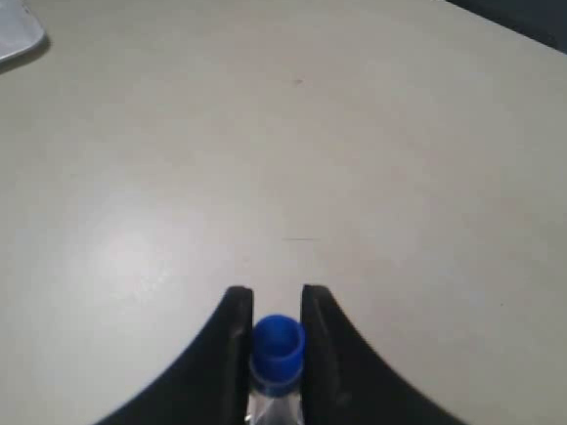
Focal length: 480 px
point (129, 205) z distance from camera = 355 millimetres
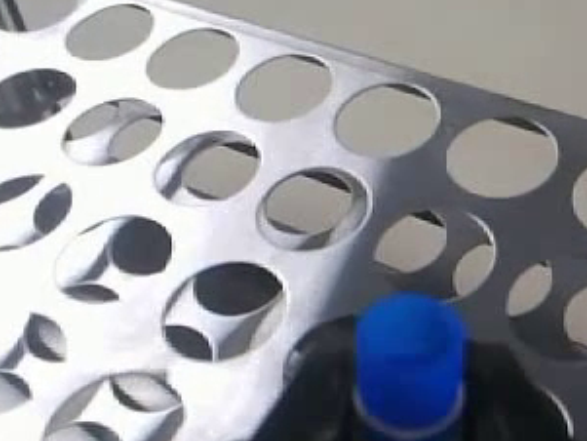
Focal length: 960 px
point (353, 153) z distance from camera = 181 millimetres
